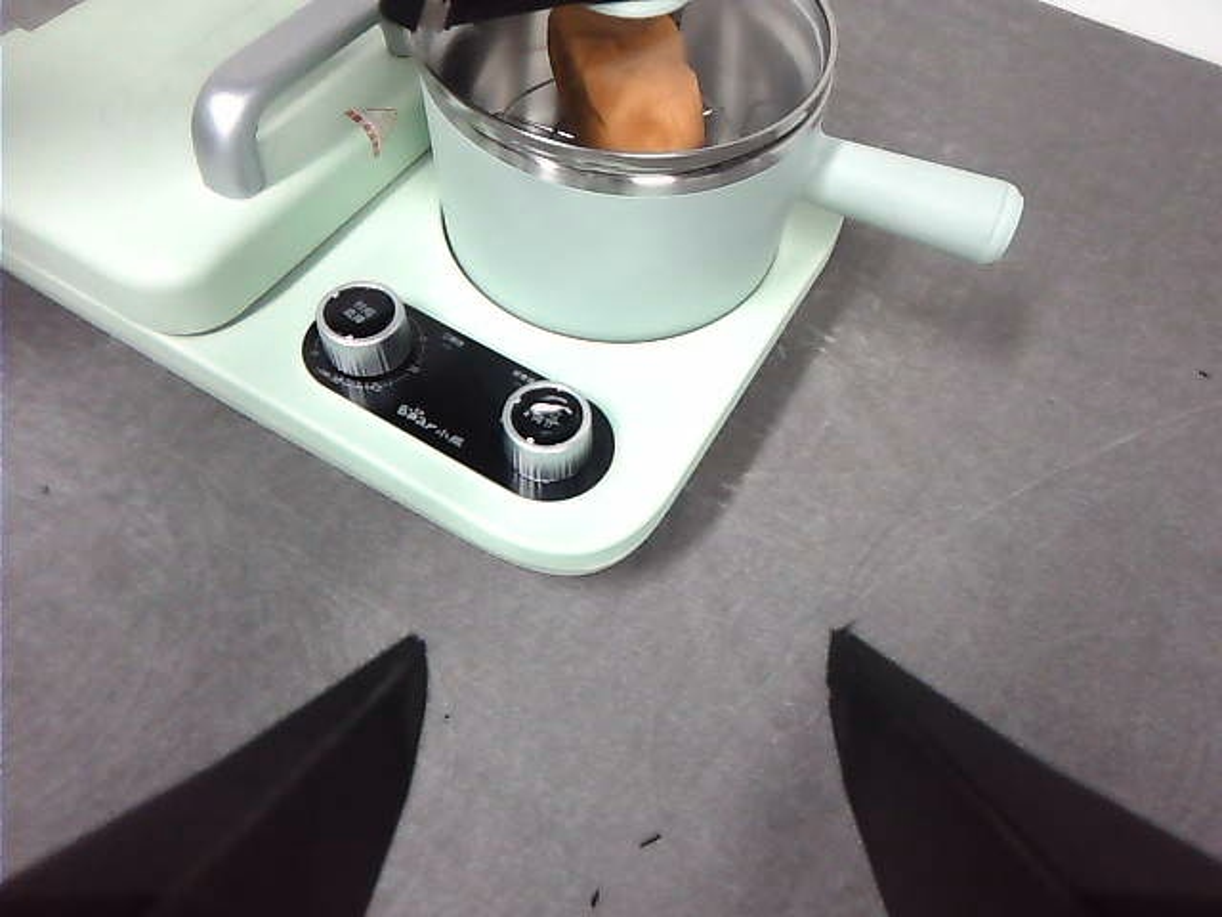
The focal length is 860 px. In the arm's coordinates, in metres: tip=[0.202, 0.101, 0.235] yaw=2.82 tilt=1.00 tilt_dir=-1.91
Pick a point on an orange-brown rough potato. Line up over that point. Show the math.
Orange-brown rough potato: pixel (625, 81)
Going straight down, the gripper lands at: (609, 910)
Gap right in the picture ~ 0.001 m
Gap up in the picture ~ 0.254 m
Picture right, in the arm's axes = (cos(yaw), sin(yaw)) = (cos(2.82), sin(2.82)) = (-0.949, 0.316)
Picture up, in the arm's axes = (-sin(yaw), cos(yaw)) = (-0.316, -0.949)
Move = gap right * picture right + gap up * picture up = 0.001 * (-0.949, 0.316) + 0.254 * (-0.316, -0.949) = (-0.081, -0.241) m
Goal = tip + move = (0.202, 0.101) + (-0.081, -0.241) = (0.121, -0.140) m
Distance to move = sqrt((-0.081)**2 + (-0.241)**2) = 0.254 m
Lined up to begin with (within 0.02 m)? 0.254 >= 0.02, so no
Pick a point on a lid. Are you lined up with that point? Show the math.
Lid: pixel (117, 224)
Going straight down, the gripper lands at: (609, 910)
Gap right in the picture ~ -0.190 m
Gap up in the picture ~ 0.214 m
Picture right, in the arm's axes = (cos(yaw), sin(yaw)) = (cos(2.82), sin(2.82)) = (-0.949, 0.316)
Picture up, in the arm's axes = (-sin(yaw), cos(yaw)) = (-0.316, -0.949)
Move = gap right * picture right + gap up * picture up = -0.190 * (-0.949, 0.316) + 0.214 * (-0.316, -0.949) = (0.113, -0.263) m
Goal = tip + move = (0.202, 0.101) + (0.113, -0.263) = (0.315, -0.162) m
Distance to move = sqrt(0.113**2 + (-0.263)**2) = 0.286 m
Lined up (within 0.02 m)? 0.286 >= 0.02, so no
